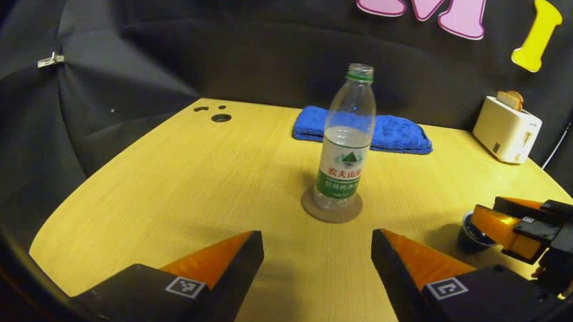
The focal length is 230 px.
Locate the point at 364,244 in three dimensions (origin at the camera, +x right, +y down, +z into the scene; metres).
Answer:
(0.101, 0.134, 0.285)

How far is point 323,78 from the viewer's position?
1.799ft

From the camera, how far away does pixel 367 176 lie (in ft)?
1.37

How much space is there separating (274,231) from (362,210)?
142mm

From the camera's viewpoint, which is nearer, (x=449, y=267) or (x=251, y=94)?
(x=449, y=267)

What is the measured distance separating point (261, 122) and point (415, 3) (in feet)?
1.70

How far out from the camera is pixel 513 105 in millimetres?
391

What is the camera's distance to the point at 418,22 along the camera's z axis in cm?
37.4

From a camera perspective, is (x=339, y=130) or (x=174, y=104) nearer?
(x=339, y=130)

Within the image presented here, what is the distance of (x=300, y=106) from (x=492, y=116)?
60.8cm

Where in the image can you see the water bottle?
[347, 144]

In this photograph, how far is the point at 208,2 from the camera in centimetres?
41.6

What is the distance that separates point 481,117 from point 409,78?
33.1cm

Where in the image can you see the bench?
(162,184)

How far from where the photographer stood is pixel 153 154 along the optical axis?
0.43 meters

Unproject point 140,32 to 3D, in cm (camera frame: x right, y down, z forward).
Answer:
(-46.9, -40.8, 48.6)

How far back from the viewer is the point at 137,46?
51.5 cm

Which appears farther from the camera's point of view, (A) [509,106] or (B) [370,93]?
(A) [509,106]

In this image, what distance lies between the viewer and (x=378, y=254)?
5.30 inches
